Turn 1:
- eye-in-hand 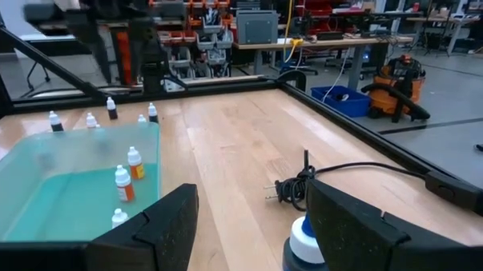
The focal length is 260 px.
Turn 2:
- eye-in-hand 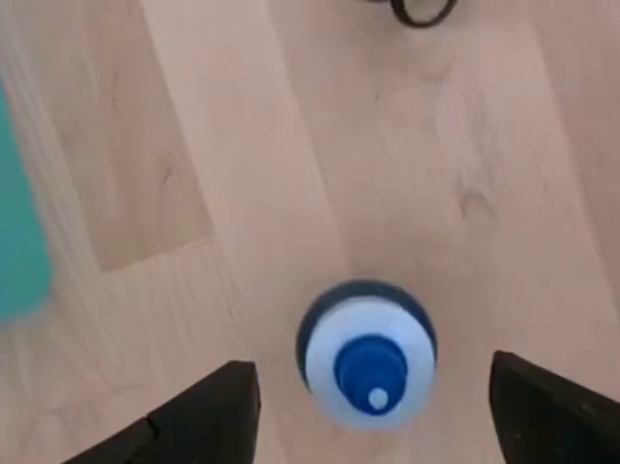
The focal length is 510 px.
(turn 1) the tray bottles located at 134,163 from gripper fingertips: 0.304 metres
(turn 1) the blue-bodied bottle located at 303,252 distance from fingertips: 0.077 metres
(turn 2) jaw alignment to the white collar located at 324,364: left by 0.011 metres, up by 0.006 metres
